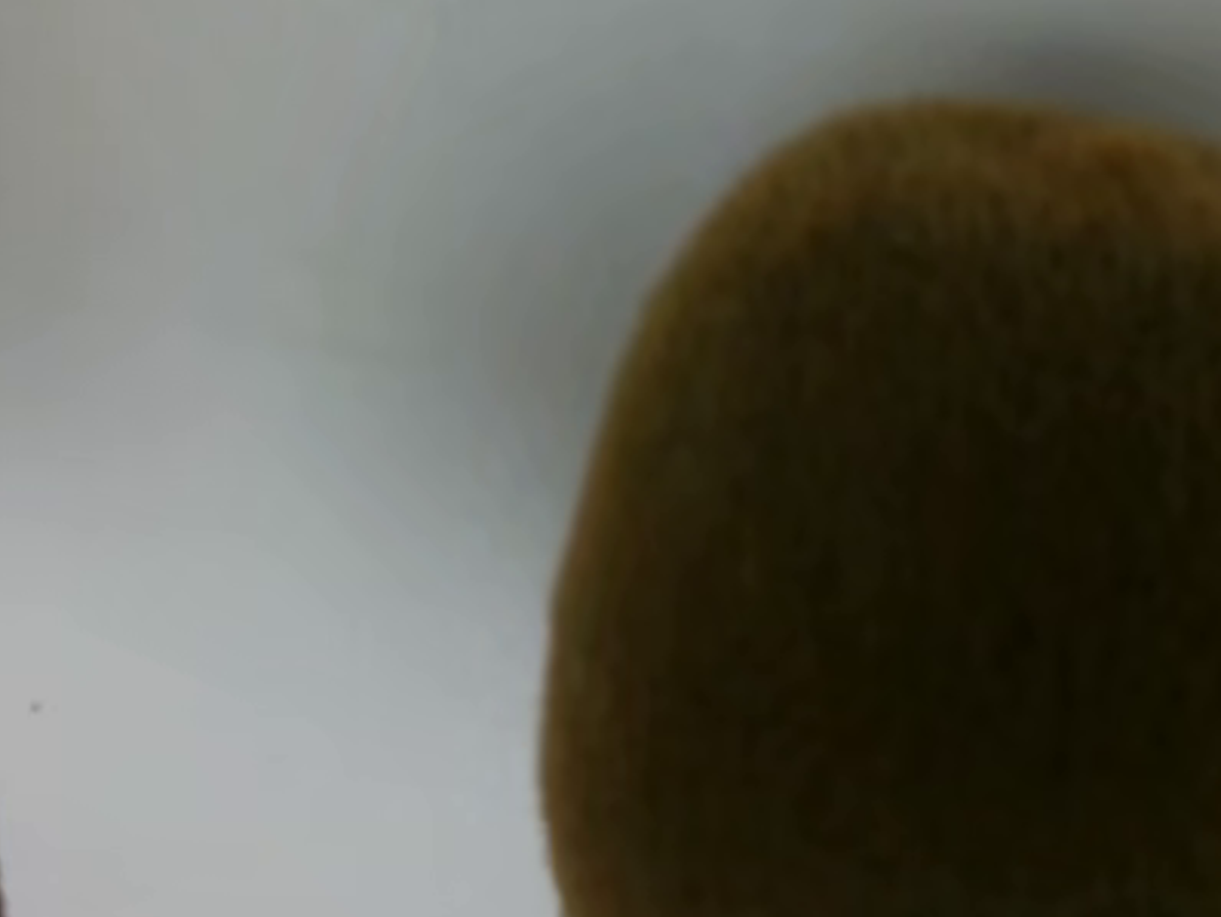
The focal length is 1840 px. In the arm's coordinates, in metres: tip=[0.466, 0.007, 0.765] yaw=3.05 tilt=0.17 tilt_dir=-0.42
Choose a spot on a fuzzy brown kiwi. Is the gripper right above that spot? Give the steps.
Fuzzy brown kiwi: at (989, 581)
Going straight down, the gripper lands at: (723, 867)
Offset right in the picture ≈ 0.016 m
Offset up in the picture ≈ 0.023 m
Picture right, in the arm's axes = (cos(yaw), sin(yaw)) = (cos(3.05), sin(3.05)) = (-0.996, 0.091)
Picture up, in the arm's axes = (-sin(yaw), cos(yaw)) = (-0.091, -0.996)
Move = offset right * picture right + offset up * picture up = 0.016 * (-0.996, 0.091) + 0.023 * (-0.091, -0.996) = (-0.018, -0.021) m
New position = tip + move = (0.466, 0.007) + (-0.018, -0.021) = (0.448, -0.014) m
Distance to move = sqrt((-0.018)^2 + (-0.021)^2) = 0.028 m
Lined up (within 0.02 m)? 0.028 >= 0.02, so no
